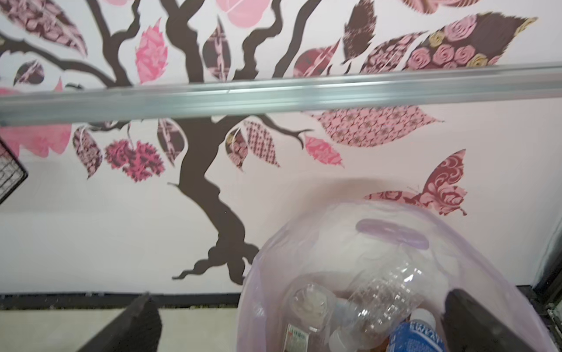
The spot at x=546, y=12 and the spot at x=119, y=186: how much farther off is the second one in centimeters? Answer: 21.8cm
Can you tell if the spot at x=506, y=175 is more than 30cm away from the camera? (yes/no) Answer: yes
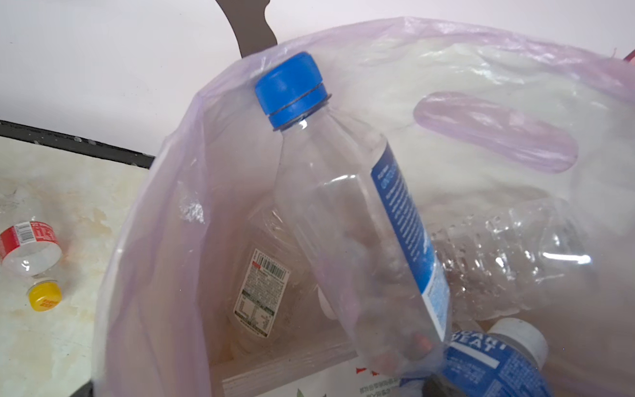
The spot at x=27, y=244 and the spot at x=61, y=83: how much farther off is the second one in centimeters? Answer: 10.7cm
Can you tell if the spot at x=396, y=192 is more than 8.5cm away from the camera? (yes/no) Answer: yes
